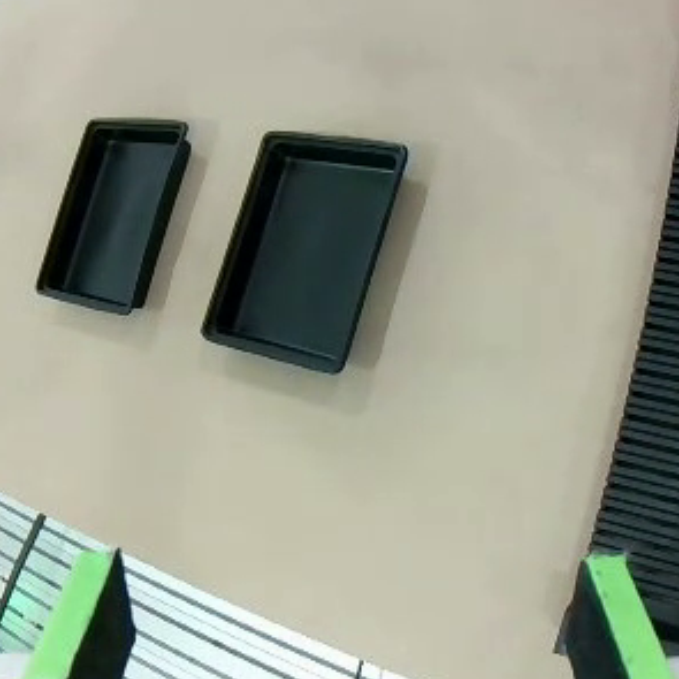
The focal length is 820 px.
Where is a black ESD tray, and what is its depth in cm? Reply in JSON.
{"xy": [120, 194], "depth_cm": 80.4}
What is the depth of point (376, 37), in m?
0.71
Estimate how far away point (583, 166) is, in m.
0.60
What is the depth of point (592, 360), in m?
0.57
